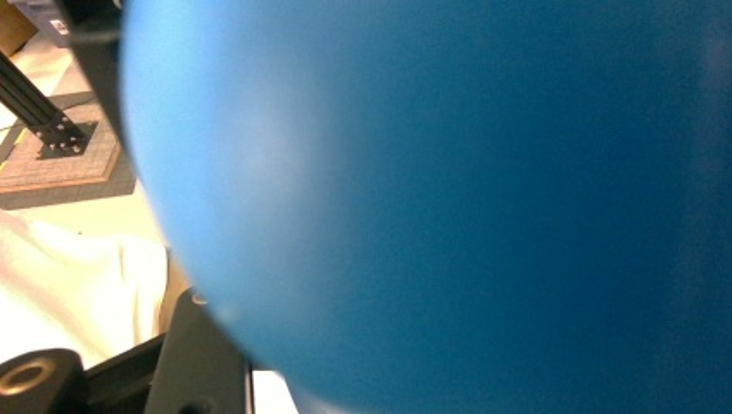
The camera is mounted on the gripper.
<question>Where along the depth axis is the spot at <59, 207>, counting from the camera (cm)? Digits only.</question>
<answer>139.2</answer>
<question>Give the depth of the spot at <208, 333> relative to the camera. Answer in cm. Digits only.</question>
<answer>7.4</answer>
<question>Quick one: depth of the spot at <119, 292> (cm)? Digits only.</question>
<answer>37.1</answer>
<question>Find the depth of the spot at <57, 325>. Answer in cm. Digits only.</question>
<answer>29.4</answer>
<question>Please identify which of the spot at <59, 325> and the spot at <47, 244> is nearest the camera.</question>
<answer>spot at <59, 325></answer>
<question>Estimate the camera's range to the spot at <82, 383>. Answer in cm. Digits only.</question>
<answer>6.8</answer>
